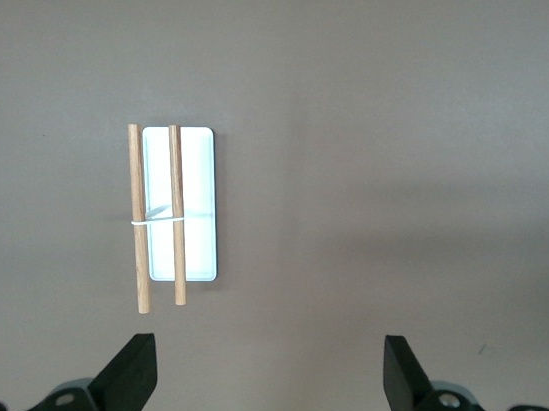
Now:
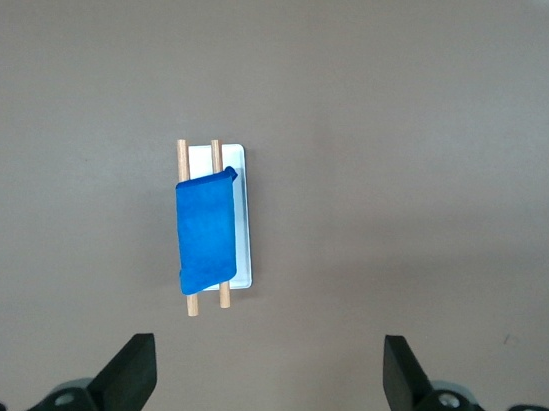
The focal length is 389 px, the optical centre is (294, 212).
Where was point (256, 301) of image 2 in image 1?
[220, 295]
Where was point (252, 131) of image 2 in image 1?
[223, 113]
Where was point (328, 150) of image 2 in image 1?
[305, 138]
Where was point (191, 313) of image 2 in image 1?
[142, 310]
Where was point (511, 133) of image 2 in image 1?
[508, 131]
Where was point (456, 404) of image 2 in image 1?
on the gripper
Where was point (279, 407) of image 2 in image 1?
[240, 401]
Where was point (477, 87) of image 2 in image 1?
[475, 77]
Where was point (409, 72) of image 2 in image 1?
[400, 56]
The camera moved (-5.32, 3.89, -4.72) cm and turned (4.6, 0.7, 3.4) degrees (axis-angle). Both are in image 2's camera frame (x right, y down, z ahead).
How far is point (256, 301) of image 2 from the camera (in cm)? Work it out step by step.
In image 1: (220, 295)
Lens distortion: small
Without the rotation = (220, 295) rotated by (-4.6, -0.7, -3.4) degrees = (220, 333)
Disparity in x = 220 - 256 = -36 px
Pixels from centre = 220 - 294 = -74 px
Depth = (focal length × move right - pixels from centre × move ahead) / disparity = (389 × (-5.32) - (-74) × (-4.72)) / (-36) = (-2069.48 - 349.28) / (-36) = -2418.76 / (-36) = 67.2 cm
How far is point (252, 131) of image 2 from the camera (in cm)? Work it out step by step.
In image 1: (223, 113)
Lens distortion: small
Without the rotation = (223, 113) rotated by (-4.6, -0.7, -3.4) degrees = (215, 150)
Disparity in x = 215 - 252 = -37 px
Pixels from centre = 215 - 294 = -79 px
Depth = (focal length × move right - pixels from centre × move ahead) / disparity = (389 × (-5.32) - (-79) × (-4.72)) / (-37) = (-2069.48 - 372.88) / (-37) = -2442.36 / (-37) = 66.0 cm
